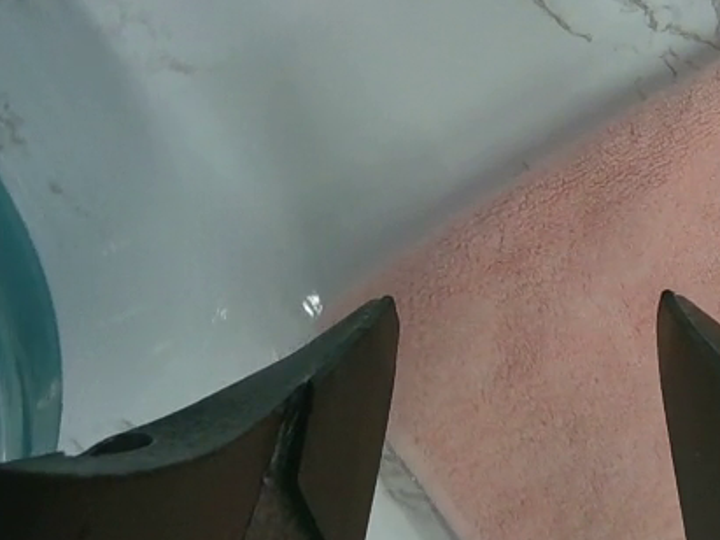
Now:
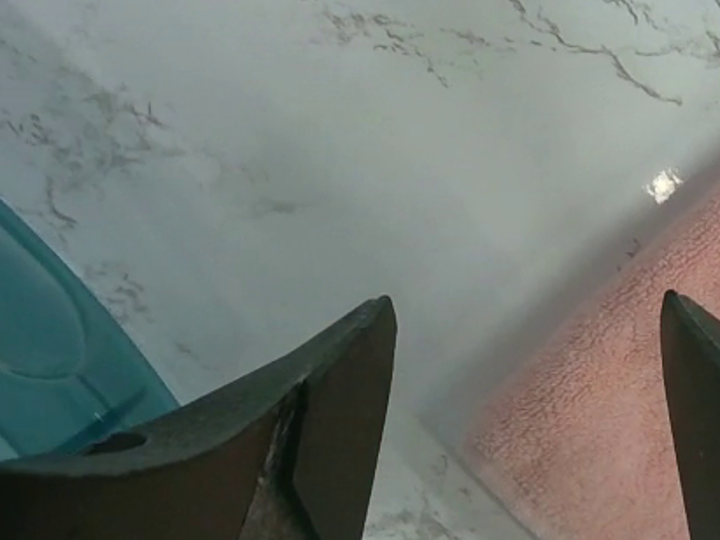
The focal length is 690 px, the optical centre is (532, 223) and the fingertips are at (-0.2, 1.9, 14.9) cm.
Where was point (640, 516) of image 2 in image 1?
[481, 423]
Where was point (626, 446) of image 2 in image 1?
[477, 352]
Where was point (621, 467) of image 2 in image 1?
[469, 371]
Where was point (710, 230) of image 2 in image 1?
[590, 160]
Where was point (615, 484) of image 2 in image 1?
[461, 387]
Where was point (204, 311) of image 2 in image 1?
[83, 155]
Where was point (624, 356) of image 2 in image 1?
[487, 265]
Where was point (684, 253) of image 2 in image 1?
[561, 177]
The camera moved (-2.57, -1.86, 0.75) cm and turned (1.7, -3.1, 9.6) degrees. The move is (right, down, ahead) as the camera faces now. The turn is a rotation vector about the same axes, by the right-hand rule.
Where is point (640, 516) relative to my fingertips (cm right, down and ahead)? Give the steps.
Same point in image 1: (481, 423)
Lens distortion: small
Corrected for the turn = (481, 423) rotated by (-1.7, 3.1, -9.6) degrees = (554, 448)
Disparity in x = 554 - 640 = -86 px
Pixels from centre = 554 - 532 = 22 px
Depth = (focal length · move right - pixels from centre · move ahead) / disparity = (690 · (-2.57) - 22 · 0.75) / (-86) = (-1773.3 - 16.5) / (-86) = -1789.8 / (-86) = 20.8 cm
Right of the camera = (x - centre x) · depth / focal length = (640 - 532) · 20.8 / 690 = 3.3 cm
Down from the camera = (y - centre y) · depth / focal length = (516 - 223) · 20.8 / 690 = 8.8 cm
Offset = (right, down, depth) - fingertips = (3.3, 8.8, 20.8) - (-0.2, 1.9, 14.9) = (3.5, 6.9, 5.9) cm
If I closed now, would that point be between the fingertips? no
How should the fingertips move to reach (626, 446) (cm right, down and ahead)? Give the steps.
Same point in image 1: (477, 352)
Lens distortion: small
Corrected for the turn = (477, 352) rotated by (-1.7, 3.1, -9.6) degrees = (538, 377)
Disparity in x = 538 - 626 = -88 px
Pixels from centre = 538 - 532 = 6 px
Depth = (focal length · move right - pixels from centre · move ahead) / disparity = (690 · (-2.57) - 6 · 0.75) / (-88) = (-1773.3 - 4.5) / (-88) = -1777.8 / (-88) = 20.2 cm
Right of the camera = (x - centre x) · depth / focal length = (626 - 532) · 20.2 / 690 = 2.8 cm
Down from the camera = (y - centre y) · depth / focal length = (446 - 223) · 20.2 / 690 = 6.5 cm
Offset = (right, down, depth) - fingertips = (2.8, 6.5, 20.2) - (-0.2, 1.9, 14.9) = (3.0, 4.6, 5.3) cm
If I closed now, would that point be between the fingertips? no
